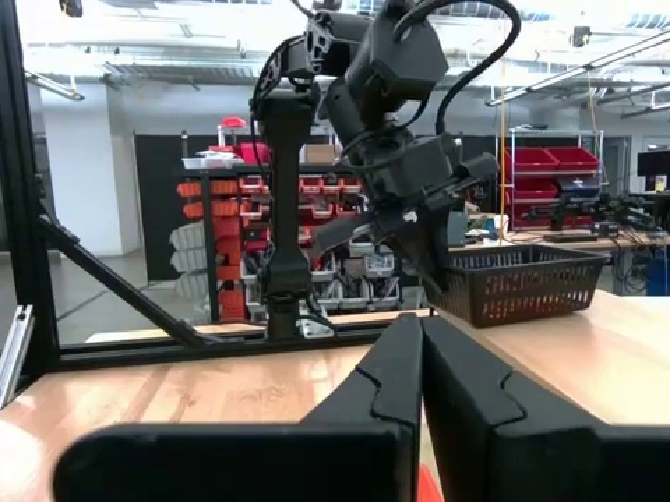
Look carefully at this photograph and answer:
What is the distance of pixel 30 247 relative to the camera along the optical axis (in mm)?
674

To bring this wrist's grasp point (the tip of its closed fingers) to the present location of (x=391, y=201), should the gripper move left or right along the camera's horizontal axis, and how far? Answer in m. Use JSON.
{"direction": "right", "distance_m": 0.030}

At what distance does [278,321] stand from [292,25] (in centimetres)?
367.3

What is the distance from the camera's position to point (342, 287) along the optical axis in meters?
2.395

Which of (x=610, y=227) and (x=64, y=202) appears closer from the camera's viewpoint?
(x=610, y=227)

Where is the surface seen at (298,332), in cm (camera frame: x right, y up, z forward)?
(-6.0, -13.6, 76.4)

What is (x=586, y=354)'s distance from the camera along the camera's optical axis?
1.010 ft

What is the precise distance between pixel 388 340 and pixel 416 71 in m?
0.303

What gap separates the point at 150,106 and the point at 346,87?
4.803m

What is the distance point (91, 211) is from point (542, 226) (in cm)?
412.3

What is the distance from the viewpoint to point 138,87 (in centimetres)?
461.2

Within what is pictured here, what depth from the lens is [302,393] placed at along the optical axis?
0.591 metres

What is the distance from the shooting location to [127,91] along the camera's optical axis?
4.602m

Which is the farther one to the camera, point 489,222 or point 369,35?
point 489,222

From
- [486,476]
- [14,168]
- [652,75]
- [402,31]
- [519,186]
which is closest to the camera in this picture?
[486,476]

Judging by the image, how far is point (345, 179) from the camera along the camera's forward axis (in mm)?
2271

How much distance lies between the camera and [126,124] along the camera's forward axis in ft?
15.201

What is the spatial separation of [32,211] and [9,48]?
219mm

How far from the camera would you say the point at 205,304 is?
2709 mm

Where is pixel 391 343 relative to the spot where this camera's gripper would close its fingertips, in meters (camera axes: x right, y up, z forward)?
(-0.009, 0.001, -0.023)

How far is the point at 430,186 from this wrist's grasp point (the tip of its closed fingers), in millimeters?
299

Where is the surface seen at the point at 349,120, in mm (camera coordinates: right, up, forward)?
(14, 115, 399)

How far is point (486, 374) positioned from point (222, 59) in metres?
4.740

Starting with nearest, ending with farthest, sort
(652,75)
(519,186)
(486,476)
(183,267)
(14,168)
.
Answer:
1. (486,476)
2. (14,168)
3. (183,267)
4. (519,186)
5. (652,75)

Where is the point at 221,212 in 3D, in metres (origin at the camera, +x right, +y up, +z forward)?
(-0.612, 0.209, 2.514)

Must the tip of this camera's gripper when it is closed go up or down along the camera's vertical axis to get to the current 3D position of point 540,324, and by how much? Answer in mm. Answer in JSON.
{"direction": "down", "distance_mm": 46}

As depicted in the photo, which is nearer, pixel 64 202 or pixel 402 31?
pixel 402 31
